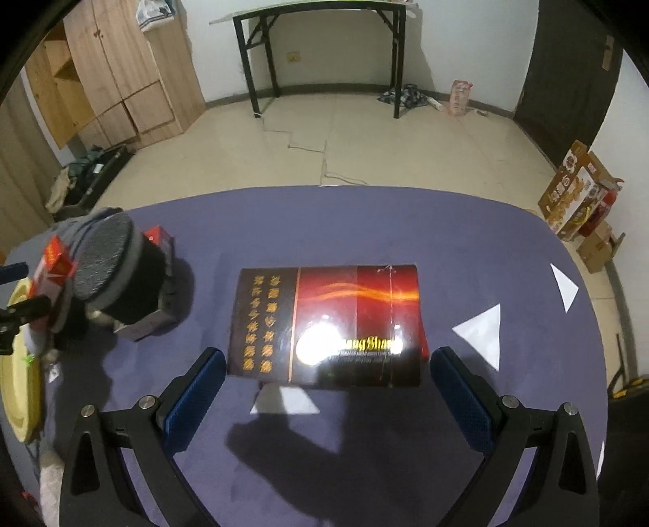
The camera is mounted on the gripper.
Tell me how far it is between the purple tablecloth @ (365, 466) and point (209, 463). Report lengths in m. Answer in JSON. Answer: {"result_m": 0.125}
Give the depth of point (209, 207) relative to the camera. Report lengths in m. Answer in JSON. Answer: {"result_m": 0.264}
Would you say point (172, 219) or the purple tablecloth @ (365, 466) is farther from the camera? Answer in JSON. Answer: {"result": "point (172, 219)"}
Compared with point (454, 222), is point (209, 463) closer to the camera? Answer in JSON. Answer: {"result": true}
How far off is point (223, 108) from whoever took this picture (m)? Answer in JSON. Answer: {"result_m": 1.645}
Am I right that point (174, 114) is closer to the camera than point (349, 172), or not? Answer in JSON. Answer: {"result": false}
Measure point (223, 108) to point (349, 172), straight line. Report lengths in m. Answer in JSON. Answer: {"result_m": 1.424}
